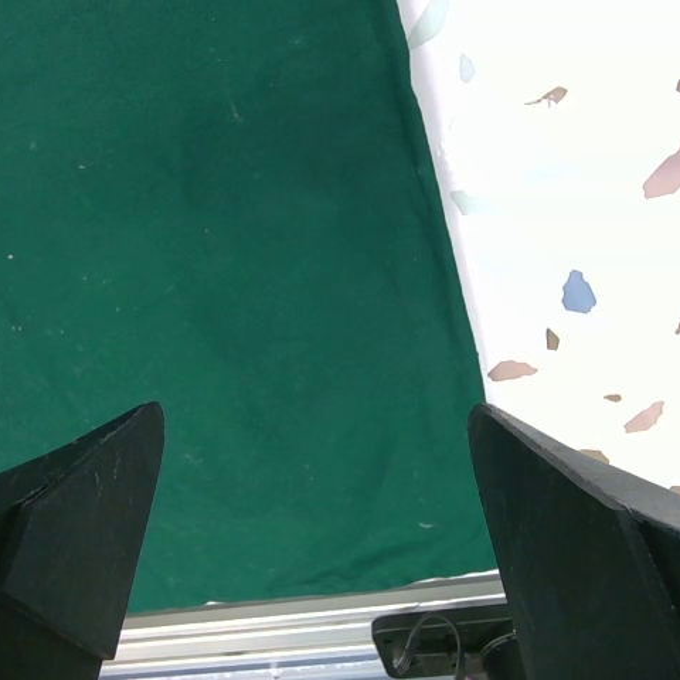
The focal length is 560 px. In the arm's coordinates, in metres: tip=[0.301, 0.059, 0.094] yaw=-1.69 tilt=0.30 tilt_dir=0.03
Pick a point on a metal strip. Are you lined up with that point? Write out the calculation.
Metal strip: at (306, 636)
Where the gripper would land: (327, 279)
Error right in the image ≈ -0.013 m
Error up in the image ≈ -0.283 m
Image right, in the arm's axes = (cos(yaw), sin(yaw)) = (cos(-1.69), sin(-1.69)) = (-0.119, -0.993)
Image up, in the arm's axes = (-sin(yaw), cos(yaw)) = (0.993, -0.119)
Move = error right × image right + error up × image up = -0.013 × (-0.119, -0.993) + (-0.283) × (0.993, -0.119) = (-0.279, 0.047) m
New position = tip + move = (0.301, 0.059) + (-0.279, 0.047) = (0.022, 0.106) m
Length of the move = √((-0.279)² + 0.047²) = 0.283 m
Lined up (within 0.02 m)? 0.283 ≥ 0.02, so no
